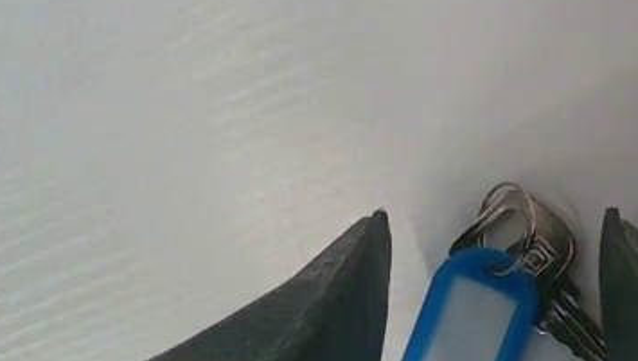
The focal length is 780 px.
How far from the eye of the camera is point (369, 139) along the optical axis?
17.2 centimetres

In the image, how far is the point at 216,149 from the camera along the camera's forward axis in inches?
7.51

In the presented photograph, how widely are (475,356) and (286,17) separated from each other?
8.8cm

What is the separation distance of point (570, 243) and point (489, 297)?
2.0 cm

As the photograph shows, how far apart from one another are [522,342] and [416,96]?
5.7 centimetres

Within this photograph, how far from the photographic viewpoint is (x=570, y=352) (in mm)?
148

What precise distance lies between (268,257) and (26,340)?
7.0 cm

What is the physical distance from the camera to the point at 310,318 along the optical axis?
0.319 feet

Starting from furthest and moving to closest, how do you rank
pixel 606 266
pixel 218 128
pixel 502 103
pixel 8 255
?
pixel 8 255 → pixel 218 128 → pixel 502 103 → pixel 606 266

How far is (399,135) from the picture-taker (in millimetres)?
169

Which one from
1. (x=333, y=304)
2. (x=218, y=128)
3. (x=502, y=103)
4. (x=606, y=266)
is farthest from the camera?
(x=218, y=128)

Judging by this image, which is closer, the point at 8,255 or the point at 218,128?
the point at 218,128

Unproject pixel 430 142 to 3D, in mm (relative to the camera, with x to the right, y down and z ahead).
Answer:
(24, -8, 165)

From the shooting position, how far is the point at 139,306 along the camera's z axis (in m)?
0.198

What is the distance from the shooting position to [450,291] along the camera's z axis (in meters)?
0.158

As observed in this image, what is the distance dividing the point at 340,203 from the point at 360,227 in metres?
0.036

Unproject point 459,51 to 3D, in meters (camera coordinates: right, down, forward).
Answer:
(0.030, -0.028, 0.164)

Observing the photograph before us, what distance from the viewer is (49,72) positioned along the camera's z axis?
0.711 ft

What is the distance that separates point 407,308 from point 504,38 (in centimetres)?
6.1

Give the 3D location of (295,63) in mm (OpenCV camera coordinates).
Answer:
(-5, -27, 183)

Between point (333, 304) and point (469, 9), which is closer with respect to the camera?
point (333, 304)

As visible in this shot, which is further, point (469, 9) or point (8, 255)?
point (8, 255)

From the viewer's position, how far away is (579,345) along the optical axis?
0.479 ft
